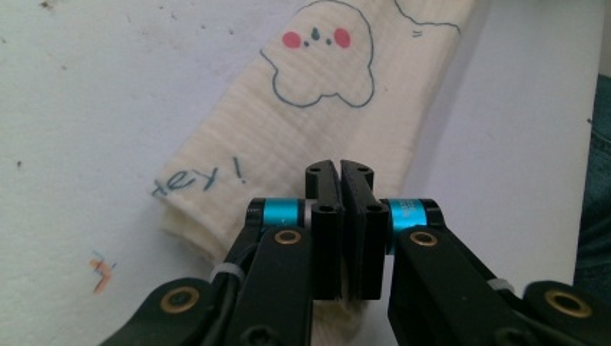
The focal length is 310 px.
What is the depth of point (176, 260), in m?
0.10
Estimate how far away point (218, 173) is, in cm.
9.5
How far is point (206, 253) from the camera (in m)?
0.09
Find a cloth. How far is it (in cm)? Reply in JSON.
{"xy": [327, 100], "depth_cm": 13.1}
